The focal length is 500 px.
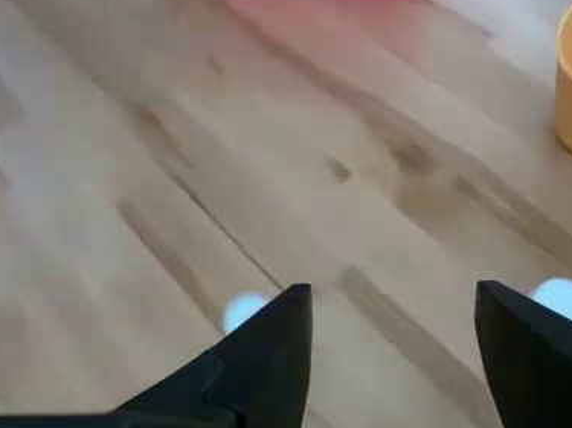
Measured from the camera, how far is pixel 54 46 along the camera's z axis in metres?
0.464

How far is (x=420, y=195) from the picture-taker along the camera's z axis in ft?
1.013

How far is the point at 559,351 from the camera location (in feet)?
0.221

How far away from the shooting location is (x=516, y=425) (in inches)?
3.24

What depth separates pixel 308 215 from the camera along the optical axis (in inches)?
12.84

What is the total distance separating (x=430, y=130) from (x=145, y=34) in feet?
0.848

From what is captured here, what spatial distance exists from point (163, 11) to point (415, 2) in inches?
8.40

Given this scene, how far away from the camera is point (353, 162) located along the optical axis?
13.10 inches

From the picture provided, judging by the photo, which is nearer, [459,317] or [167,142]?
[459,317]

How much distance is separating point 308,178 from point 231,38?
14.9 centimetres

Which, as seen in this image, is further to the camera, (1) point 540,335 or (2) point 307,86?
(2) point 307,86

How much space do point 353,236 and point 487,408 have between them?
12.6 centimetres

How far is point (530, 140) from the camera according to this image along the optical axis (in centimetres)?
30.1

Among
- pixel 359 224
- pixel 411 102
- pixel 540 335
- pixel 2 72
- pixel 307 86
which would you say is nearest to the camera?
pixel 540 335

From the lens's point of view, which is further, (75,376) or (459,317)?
(75,376)

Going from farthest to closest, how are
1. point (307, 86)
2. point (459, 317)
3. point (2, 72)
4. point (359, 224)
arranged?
point (2, 72) → point (307, 86) → point (359, 224) → point (459, 317)

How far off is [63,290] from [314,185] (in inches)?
7.24

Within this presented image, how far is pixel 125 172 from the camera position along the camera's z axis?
0.384 m

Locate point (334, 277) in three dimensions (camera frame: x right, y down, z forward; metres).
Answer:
(0.030, 0.039, 0.304)

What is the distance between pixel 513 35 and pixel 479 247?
0.162 metres

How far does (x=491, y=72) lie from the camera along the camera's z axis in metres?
0.329

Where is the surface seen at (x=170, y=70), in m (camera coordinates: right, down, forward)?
(-0.090, -0.113, 0.414)

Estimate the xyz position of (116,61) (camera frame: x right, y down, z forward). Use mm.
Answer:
(-137, -125, 435)
